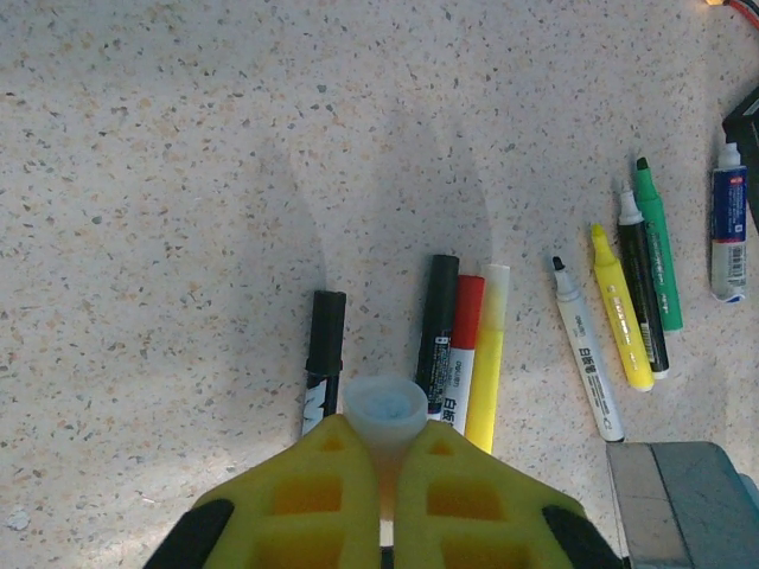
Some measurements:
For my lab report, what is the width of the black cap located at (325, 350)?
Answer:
1.4 centimetres
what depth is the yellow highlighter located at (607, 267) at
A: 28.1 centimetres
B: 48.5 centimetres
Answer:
A: 28.1 centimetres
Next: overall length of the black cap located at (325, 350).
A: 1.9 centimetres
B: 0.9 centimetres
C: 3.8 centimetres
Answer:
C: 3.8 centimetres
